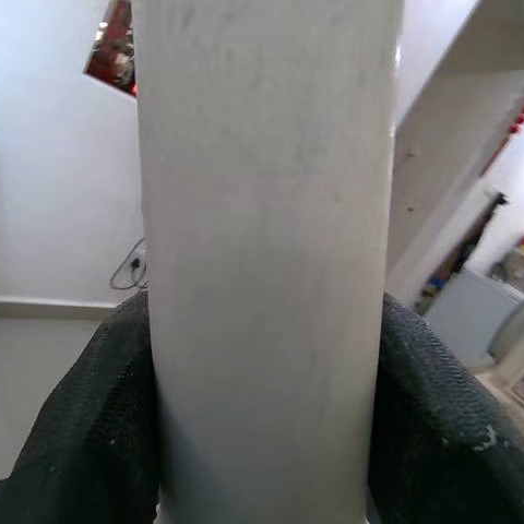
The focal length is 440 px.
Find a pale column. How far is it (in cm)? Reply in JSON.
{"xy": [264, 100], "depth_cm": 5.4}
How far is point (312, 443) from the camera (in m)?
0.063
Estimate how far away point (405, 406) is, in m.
0.061
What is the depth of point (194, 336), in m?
0.061
